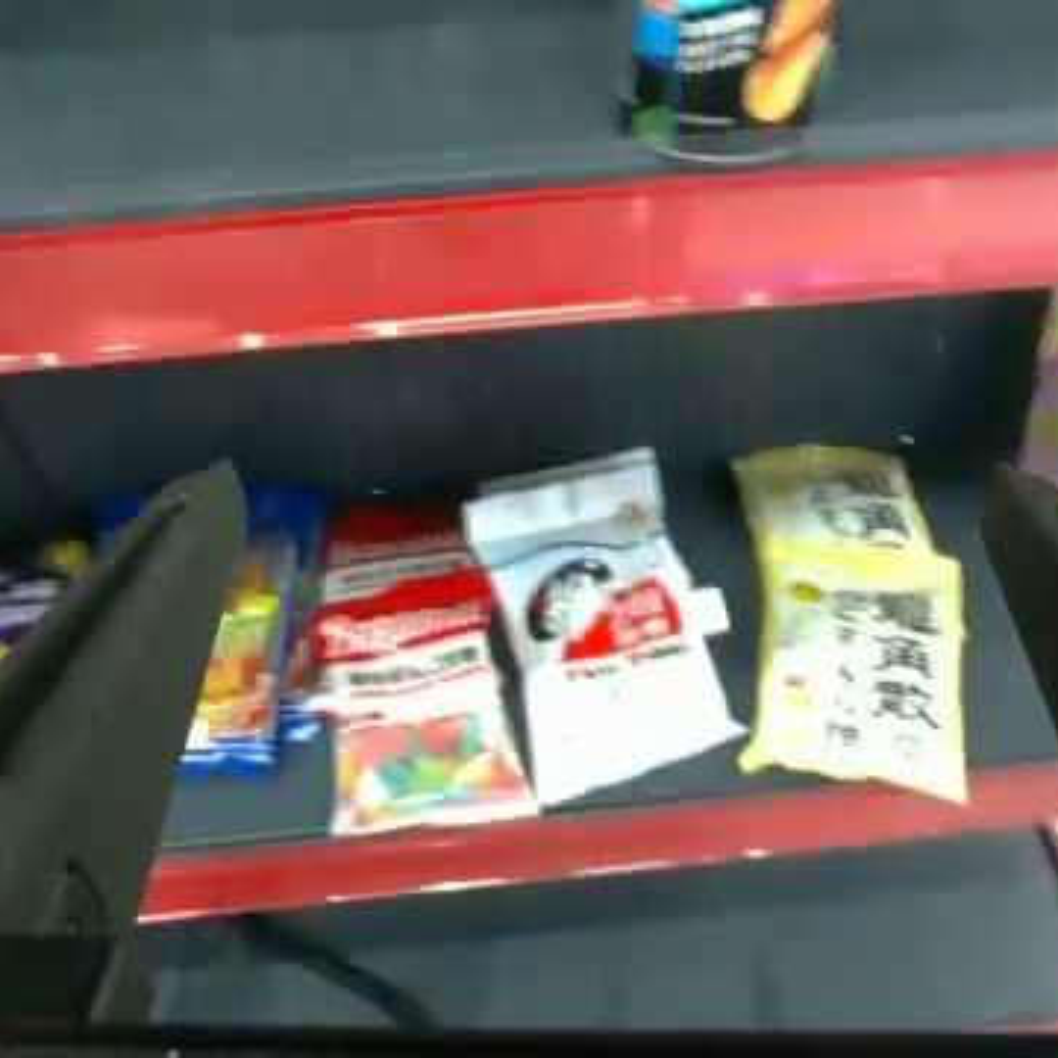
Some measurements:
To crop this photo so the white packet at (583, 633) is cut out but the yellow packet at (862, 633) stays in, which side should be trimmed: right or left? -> left
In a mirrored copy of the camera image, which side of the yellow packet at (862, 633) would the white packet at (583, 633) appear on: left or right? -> right
